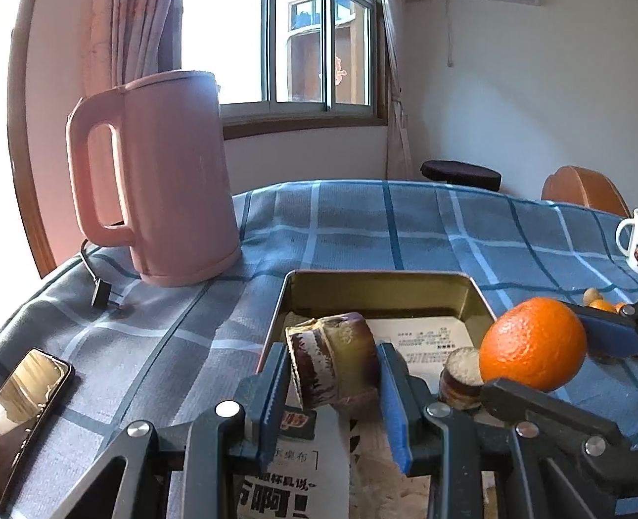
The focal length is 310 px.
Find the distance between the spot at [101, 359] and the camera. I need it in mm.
199 mm
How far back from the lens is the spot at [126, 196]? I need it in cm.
26.6 cm
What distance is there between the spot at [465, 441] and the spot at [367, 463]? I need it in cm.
10.3 cm
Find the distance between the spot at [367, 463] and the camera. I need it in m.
0.137 m
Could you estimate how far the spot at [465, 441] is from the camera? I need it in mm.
59 mm
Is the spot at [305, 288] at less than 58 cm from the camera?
yes
